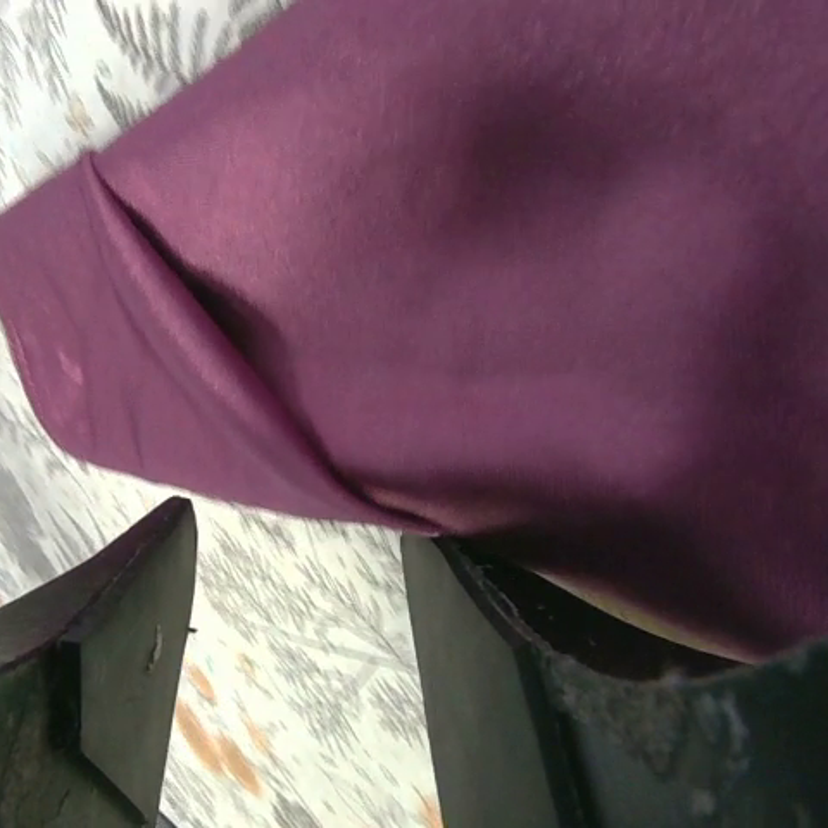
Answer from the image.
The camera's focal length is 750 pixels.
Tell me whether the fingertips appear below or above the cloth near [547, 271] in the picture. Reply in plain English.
The fingertips appear below the cloth near [547, 271] in the picture.
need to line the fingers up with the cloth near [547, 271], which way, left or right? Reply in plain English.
Horizontally, the cloth is offset from the gripper to the right.
